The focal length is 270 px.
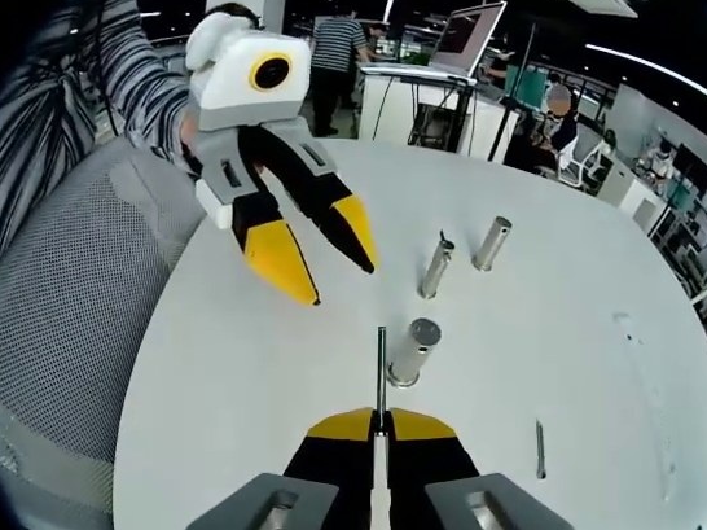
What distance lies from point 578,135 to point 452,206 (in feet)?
7.459

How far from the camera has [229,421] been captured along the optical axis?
0.160 meters

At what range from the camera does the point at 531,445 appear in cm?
15.2

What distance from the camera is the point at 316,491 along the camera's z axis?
0.048 meters

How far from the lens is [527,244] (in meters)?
0.343

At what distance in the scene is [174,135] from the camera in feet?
0.533

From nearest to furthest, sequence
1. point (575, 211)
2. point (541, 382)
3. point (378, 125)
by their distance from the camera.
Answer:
point (541, 382) < point (575, 211) < point (378, 125)

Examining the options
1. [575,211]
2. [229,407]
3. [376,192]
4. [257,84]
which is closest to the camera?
[257,84]

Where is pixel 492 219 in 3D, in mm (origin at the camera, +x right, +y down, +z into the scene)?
(209, -73, 376)

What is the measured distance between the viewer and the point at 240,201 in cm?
13.6

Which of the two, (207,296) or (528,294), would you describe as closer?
(207,296)

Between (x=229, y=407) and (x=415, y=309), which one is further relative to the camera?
(x=415, y=309)

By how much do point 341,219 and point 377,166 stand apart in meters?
0.336

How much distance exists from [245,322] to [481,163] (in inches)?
22.52

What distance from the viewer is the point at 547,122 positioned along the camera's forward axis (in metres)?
1.673

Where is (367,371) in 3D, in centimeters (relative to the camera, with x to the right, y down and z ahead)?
(1.0, 8.1, 19.9)

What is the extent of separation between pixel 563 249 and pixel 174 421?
1.766ft

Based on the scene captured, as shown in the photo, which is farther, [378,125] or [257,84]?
[378,125]

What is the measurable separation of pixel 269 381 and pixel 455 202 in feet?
1.156

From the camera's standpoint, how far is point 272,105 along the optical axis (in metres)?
0.156

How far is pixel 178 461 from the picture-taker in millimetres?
129

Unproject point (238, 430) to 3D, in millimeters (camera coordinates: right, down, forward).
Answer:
(-83, 114, 156)

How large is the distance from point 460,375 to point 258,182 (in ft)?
0.670
